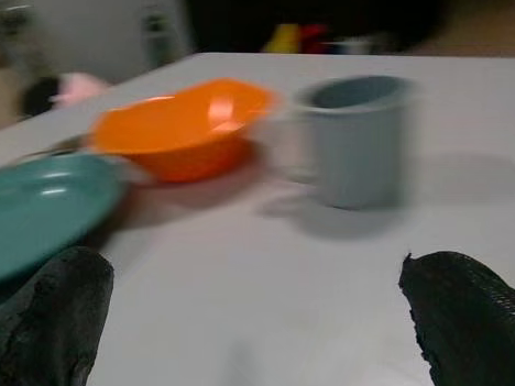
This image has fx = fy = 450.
required jaw opening for the mug at (353, 117)	6.7cm
real length of the mug at (353, 117)	10.0cm
